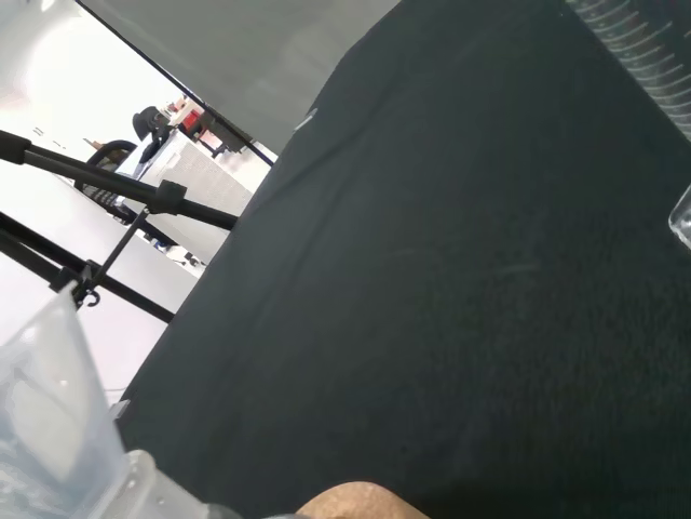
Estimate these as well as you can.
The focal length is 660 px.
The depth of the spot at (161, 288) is 2424 millimeters.
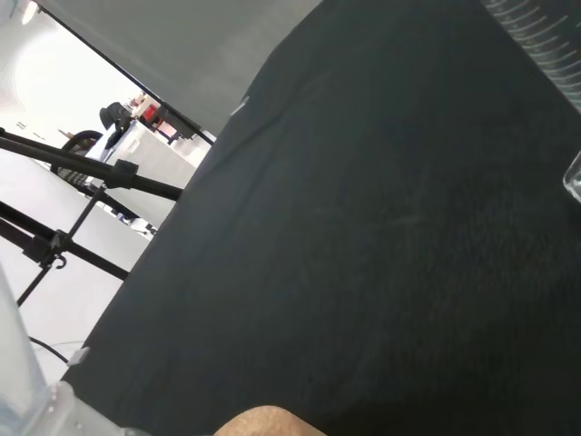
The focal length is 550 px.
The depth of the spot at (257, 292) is 333 millimeters.
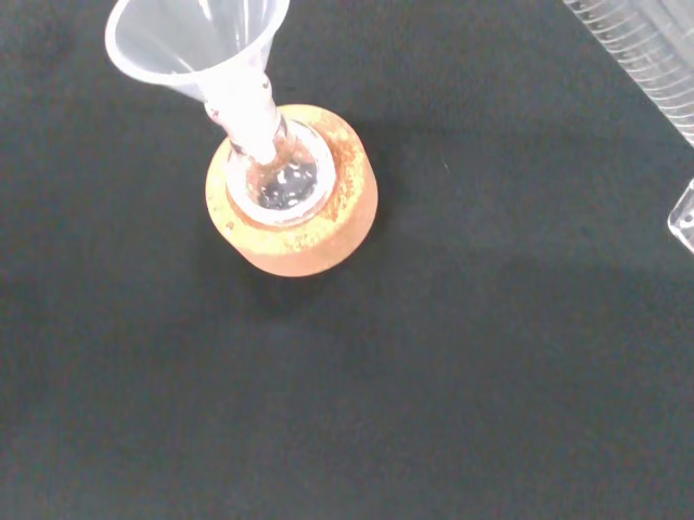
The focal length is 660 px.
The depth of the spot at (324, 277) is 321 millimeters.
